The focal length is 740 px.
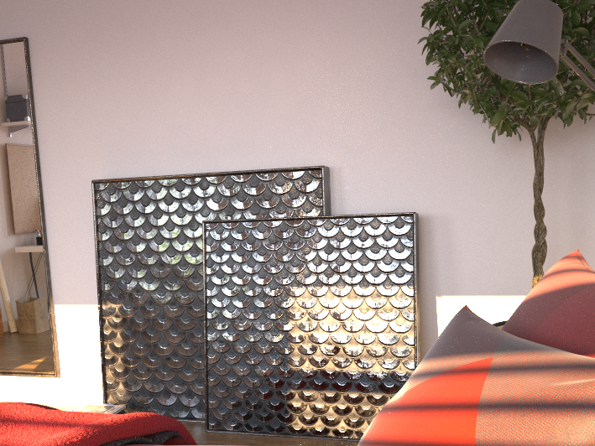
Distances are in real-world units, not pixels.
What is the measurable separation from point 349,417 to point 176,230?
4.11ft

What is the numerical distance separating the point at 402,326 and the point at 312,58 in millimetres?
1314

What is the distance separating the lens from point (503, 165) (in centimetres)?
331

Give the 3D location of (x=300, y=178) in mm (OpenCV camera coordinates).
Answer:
(11, -209, 3512)

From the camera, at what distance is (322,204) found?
3.47 metres

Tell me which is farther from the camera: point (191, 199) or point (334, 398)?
point (191, 199)

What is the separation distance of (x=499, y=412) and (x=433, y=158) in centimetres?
239

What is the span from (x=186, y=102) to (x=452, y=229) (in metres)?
1.45

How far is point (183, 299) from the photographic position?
370 cm

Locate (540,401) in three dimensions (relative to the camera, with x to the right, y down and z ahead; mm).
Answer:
(351, 259, 1069)

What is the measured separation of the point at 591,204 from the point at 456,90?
0.86 meters

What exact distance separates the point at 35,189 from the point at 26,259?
0.40 m

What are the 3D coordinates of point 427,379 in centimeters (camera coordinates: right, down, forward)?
(24, 28, 134)

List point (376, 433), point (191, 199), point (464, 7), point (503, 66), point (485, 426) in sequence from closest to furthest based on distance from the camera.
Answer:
point (485, 426) → point (376, 433) → point (503, 66) → point (464, 7) → point (191, 199)

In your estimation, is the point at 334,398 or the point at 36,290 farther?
the point at 36,290

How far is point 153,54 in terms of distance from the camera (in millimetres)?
3787

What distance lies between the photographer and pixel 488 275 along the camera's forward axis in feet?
11.0

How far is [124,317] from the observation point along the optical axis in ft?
12.5

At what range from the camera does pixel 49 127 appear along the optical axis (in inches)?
158

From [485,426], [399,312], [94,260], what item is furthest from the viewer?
[94,260]

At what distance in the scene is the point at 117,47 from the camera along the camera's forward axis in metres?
3.85

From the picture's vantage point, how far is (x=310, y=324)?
3395 millimetres

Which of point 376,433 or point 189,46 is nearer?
point 376,433
